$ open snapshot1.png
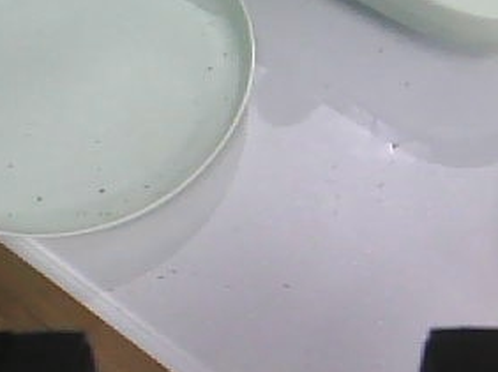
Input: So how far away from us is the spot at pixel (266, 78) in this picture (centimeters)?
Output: around 43.1 cm
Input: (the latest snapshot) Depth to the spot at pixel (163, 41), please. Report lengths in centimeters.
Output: around 43.9 cm
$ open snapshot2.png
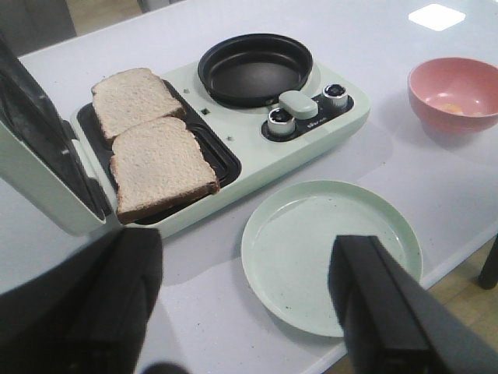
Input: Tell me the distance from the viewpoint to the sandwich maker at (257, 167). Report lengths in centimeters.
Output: around 44.0 cm
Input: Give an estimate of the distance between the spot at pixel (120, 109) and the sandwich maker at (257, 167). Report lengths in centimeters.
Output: around 21.4 cm
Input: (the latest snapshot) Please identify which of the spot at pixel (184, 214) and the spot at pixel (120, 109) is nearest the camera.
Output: the spot at pixel (184, 214)
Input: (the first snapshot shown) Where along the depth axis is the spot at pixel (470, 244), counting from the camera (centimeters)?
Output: around 39.0 cm
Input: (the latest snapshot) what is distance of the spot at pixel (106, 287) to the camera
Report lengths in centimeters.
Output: around 8.6 cm
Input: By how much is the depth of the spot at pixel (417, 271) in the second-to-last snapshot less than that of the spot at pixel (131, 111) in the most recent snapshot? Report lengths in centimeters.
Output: 12.9 cm
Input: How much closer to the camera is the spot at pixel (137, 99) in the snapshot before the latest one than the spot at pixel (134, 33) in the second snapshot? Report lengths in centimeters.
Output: 39.0 cm
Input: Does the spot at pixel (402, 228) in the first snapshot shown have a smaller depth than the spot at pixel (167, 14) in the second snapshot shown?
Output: yep
